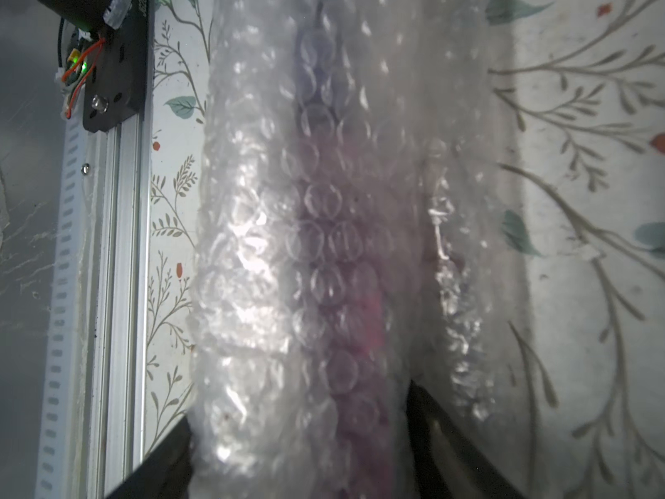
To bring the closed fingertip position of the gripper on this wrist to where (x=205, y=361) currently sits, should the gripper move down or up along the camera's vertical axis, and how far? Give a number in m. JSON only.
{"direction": "up", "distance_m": 0.022}

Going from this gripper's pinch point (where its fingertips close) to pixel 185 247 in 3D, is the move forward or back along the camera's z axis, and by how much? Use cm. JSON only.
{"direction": "forward", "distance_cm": 7.1}

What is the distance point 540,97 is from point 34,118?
445 millimetres

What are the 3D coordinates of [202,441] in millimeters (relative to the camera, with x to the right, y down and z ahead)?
(-32, 44, 68)

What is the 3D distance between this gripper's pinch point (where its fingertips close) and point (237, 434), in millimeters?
37

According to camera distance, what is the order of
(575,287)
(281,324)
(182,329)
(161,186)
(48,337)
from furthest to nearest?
(48,337) → (161,186) → (182,329) → (575,287) → (281,324)

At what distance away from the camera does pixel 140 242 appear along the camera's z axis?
0.611 feet

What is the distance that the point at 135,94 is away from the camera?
197 millimetres

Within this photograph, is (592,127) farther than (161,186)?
No

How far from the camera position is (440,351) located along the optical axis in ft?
0.338

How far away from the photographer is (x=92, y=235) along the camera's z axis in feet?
0.691

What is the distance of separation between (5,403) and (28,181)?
0.202m

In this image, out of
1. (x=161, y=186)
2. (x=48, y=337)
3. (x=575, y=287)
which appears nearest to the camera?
(x=575, y=287)

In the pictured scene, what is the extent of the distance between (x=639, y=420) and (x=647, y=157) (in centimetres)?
7.0

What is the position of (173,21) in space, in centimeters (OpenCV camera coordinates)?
(-11.5, -15.4, 19.5)

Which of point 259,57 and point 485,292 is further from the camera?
point 485,292

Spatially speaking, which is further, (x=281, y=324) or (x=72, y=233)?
(x=72, y=233)

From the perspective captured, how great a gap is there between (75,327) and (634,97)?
1.084 feet

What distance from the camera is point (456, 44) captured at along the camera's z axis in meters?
0.112

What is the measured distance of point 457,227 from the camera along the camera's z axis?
0.105 metres

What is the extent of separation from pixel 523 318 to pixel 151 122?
242 mm

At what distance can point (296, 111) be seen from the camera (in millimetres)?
71

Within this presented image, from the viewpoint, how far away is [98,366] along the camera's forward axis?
192 millimetres

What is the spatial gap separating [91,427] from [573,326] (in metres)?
0.278

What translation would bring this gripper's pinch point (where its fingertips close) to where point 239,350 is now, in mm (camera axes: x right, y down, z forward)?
(-19, -26, -27)

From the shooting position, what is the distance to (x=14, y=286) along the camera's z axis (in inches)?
10.33

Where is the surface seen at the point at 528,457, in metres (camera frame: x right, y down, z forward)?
(0.061, 0.060, 0.092)
